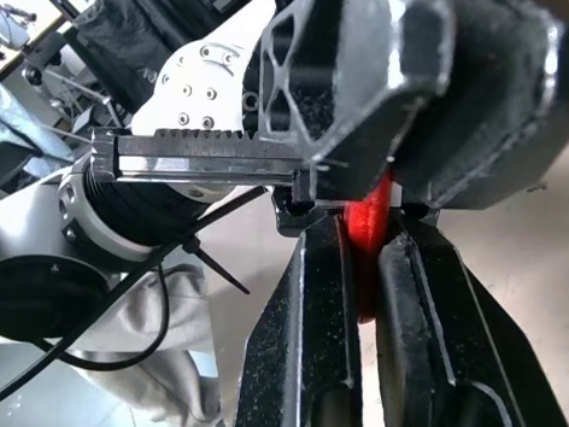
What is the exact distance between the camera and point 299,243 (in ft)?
0.257

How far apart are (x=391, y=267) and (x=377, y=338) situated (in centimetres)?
1.4

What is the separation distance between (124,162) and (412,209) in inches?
2.53

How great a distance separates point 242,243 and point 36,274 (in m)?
0.117

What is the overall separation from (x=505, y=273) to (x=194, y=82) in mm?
148

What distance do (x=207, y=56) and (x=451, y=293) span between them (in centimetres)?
15.6

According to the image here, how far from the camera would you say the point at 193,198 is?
0.755 feet

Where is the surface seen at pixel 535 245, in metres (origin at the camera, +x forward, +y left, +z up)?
(0.186, -0.102, -0.013)

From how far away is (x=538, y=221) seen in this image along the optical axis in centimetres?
19.1

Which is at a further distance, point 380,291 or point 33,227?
point 33,227

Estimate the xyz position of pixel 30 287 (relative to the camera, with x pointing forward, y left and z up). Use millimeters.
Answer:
(241, 125, -36)

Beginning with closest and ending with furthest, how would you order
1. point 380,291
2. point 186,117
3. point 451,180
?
point 451,180, point 380,291, point 186,117

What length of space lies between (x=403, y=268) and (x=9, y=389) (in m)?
0.244

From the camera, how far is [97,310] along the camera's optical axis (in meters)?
0.256

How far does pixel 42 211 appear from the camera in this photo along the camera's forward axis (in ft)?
0.827

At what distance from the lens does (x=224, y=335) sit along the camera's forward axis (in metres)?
0.258

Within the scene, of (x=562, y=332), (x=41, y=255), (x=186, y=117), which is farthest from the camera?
(x=41, y=255)

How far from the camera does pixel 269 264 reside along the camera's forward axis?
0.277 m

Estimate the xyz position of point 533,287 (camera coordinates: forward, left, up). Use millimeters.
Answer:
(176, -95, -28)

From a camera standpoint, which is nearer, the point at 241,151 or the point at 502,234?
the point at 241,151

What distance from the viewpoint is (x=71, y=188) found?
23.7cm

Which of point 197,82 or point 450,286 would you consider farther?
point 197,82

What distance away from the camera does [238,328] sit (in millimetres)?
256
